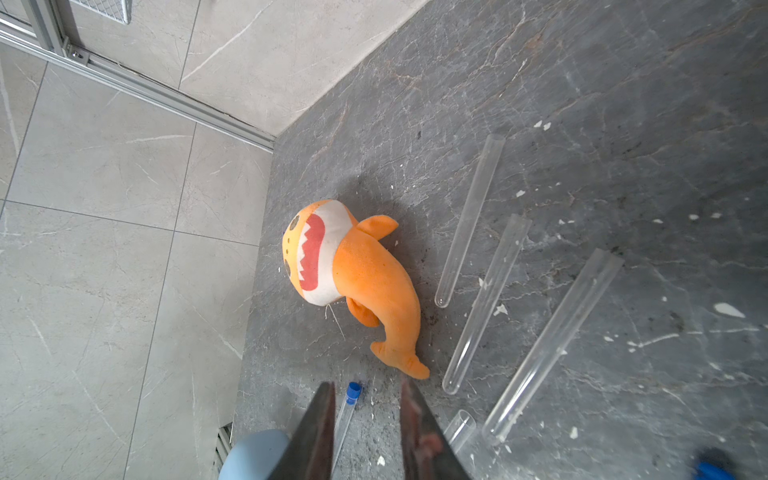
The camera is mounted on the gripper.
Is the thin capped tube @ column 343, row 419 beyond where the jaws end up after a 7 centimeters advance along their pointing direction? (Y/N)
Y.
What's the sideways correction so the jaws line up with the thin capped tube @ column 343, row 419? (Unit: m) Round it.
0.03 meters left or so.
